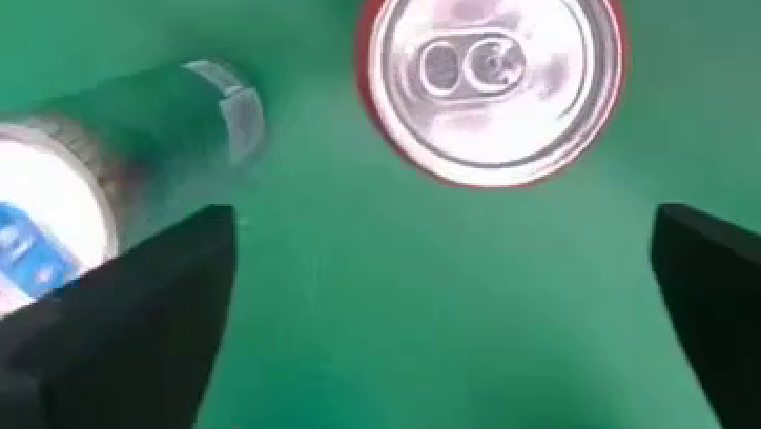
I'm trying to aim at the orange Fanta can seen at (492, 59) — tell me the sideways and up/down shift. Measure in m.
Right by 0.010 metres; up by 0.017 metres.

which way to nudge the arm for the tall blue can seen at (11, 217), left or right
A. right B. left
B

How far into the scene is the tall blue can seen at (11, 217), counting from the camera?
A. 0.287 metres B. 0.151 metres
B

